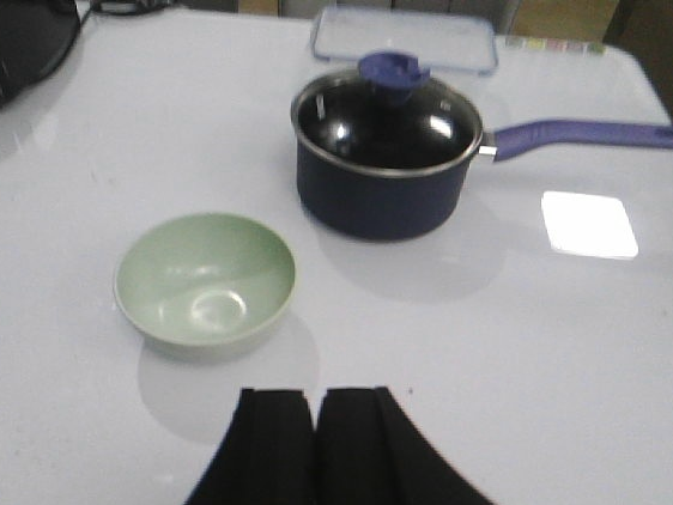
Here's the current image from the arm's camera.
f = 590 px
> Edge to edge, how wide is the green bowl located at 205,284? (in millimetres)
132 mm.
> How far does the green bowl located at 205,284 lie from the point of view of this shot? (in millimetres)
504 mm.
